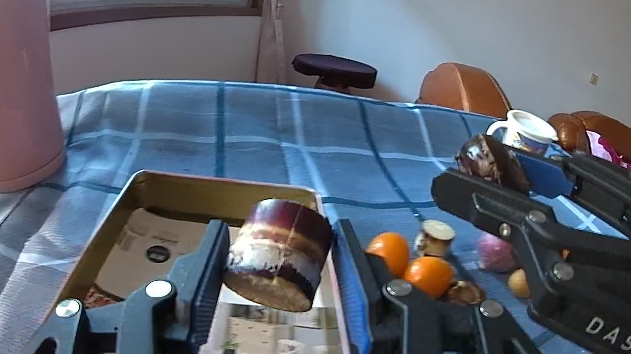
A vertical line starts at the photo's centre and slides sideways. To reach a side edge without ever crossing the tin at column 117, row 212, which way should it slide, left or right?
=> Right
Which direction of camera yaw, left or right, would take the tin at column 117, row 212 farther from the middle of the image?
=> Right
